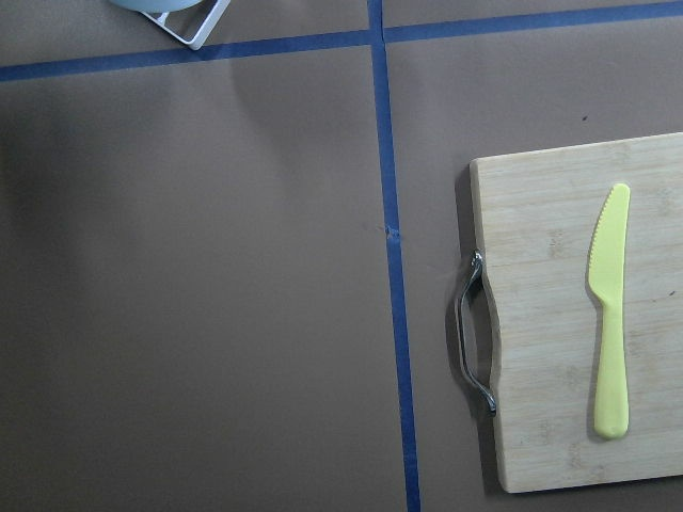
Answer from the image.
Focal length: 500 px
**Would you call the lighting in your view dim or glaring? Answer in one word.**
Dim

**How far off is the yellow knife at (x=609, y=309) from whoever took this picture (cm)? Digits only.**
33.0

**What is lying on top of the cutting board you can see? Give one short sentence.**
A yellow-green knife is lying on the cutting board.

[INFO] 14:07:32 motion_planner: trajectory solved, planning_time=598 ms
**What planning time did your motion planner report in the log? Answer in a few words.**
598 ms

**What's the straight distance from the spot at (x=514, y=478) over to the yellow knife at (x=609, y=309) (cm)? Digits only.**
13.3

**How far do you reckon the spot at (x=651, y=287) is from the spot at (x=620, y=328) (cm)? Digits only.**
3.4

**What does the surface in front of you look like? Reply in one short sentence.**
It is a flat, dark brownish-grey surface marked with strips of blue tape.

